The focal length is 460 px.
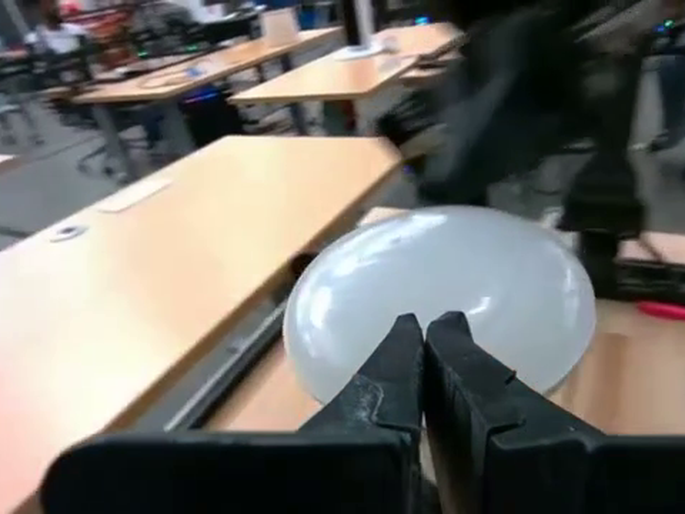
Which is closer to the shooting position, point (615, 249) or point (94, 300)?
point (615, 249)

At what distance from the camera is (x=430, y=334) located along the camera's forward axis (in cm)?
9.1

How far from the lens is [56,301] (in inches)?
32.65

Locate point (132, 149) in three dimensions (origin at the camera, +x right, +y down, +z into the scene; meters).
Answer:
(-1.416, -0.731, 3.251)

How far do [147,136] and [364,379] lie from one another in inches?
135.16

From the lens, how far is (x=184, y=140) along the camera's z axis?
2.78m

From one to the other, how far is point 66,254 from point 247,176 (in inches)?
16.36

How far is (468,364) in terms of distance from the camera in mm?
76

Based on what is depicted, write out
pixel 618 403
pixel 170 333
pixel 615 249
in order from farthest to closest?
pixel 170 333, pixel 615 249, pixel 618 403

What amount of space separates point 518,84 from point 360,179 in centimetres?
83.2

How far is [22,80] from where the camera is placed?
3.74 metres

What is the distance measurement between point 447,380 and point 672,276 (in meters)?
0.57

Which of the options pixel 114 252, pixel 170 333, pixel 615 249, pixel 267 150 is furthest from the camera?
pixel 267 150

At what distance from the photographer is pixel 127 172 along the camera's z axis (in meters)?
3.22

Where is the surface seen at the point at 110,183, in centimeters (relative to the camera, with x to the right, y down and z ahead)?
(-158.1, -50.5, 330.1)

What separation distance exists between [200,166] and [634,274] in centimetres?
108.0

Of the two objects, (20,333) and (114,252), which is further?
(114,252)

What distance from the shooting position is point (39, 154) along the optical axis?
13.304 feet

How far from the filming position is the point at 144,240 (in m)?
0.96

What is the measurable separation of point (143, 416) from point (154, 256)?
374mm

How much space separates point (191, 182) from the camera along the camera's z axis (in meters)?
1.19

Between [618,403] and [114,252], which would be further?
[114,252]

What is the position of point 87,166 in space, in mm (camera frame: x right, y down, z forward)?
(-1934, -692, 3685)
